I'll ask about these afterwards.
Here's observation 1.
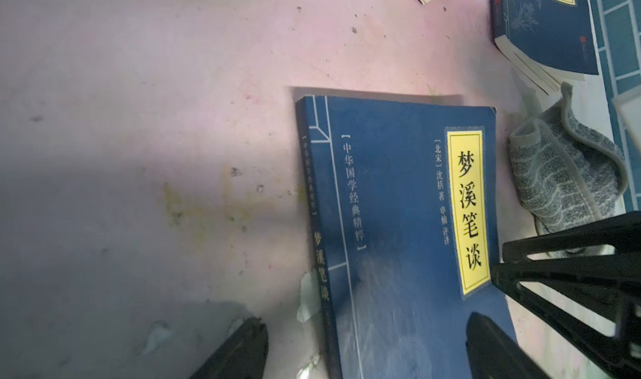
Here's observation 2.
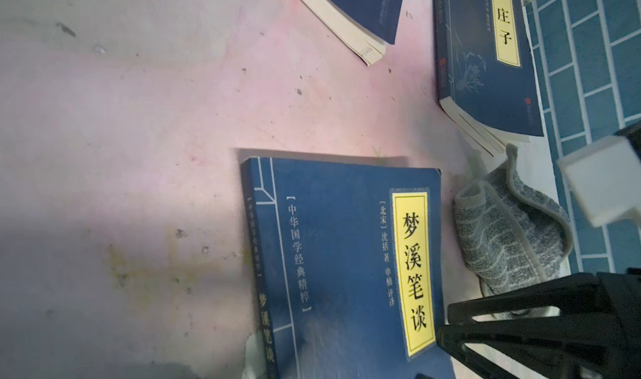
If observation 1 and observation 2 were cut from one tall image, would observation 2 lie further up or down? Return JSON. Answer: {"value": "up"}
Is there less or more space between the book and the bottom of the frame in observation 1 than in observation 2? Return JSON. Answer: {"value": "more"}
